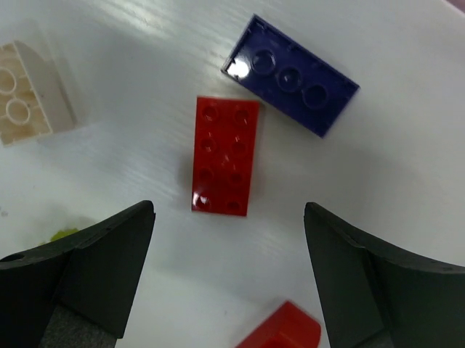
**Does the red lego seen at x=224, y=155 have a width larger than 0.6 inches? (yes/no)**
Yes.

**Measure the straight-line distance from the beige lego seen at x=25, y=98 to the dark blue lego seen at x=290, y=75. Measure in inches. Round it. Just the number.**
5

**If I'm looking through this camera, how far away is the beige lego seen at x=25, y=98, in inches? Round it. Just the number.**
6

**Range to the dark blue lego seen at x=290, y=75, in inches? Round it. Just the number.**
6

